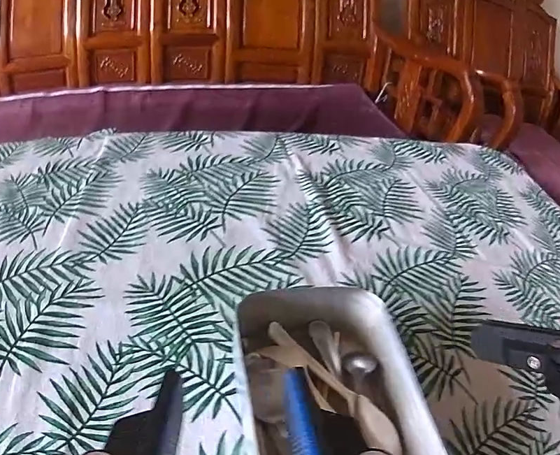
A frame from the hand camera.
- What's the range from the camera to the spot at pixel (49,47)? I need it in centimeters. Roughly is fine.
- 108 cm
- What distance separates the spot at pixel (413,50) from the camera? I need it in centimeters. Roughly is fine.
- 104 cm
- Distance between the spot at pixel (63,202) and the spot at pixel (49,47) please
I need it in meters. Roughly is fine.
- 0.89 m
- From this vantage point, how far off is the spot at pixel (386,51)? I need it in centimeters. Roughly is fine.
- 121 cm
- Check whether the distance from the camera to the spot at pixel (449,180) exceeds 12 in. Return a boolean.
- true
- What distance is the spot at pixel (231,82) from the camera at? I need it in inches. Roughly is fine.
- 49 in
